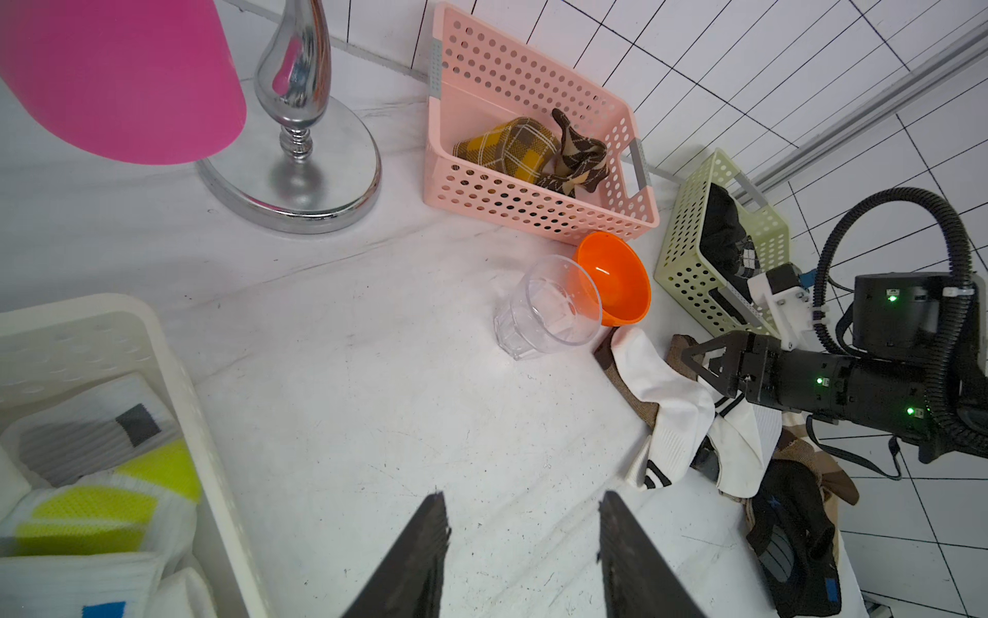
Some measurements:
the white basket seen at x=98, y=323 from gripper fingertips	22.4 cm
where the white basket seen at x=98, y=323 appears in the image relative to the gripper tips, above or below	above
